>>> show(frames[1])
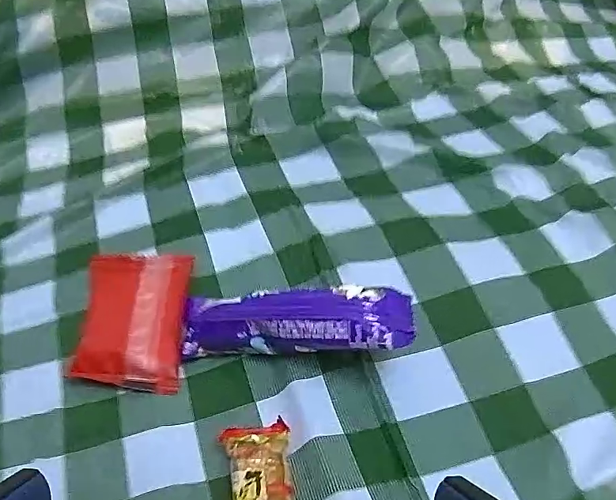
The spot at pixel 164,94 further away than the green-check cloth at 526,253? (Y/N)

Y.

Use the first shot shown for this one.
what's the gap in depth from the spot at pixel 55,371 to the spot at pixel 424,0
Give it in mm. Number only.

202

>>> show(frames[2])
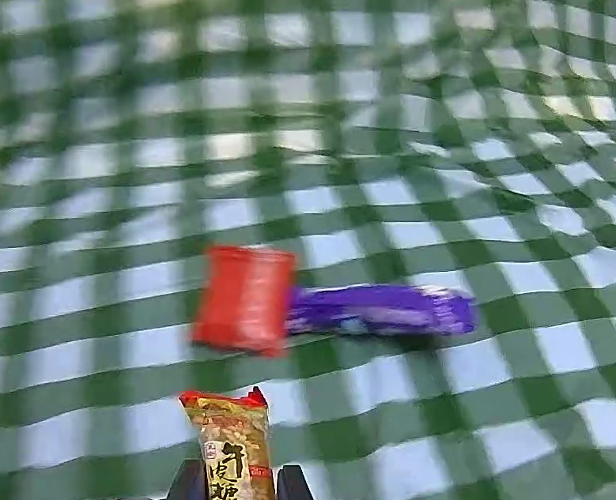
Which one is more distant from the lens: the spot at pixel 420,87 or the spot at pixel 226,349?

spot at pixel 420,87

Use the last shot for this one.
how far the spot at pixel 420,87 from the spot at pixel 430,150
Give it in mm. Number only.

73

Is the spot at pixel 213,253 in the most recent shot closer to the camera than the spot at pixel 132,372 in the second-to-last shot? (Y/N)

N.

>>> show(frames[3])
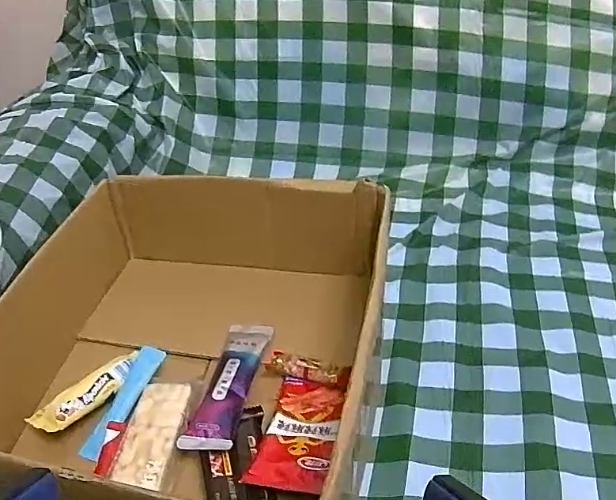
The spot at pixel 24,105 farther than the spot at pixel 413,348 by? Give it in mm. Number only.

177

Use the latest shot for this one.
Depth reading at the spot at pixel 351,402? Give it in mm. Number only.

321

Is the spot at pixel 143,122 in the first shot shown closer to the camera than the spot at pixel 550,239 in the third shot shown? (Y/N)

Y.

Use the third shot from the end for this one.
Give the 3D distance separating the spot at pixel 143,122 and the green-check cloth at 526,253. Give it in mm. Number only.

288

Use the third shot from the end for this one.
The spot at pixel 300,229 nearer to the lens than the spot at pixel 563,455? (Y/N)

N.

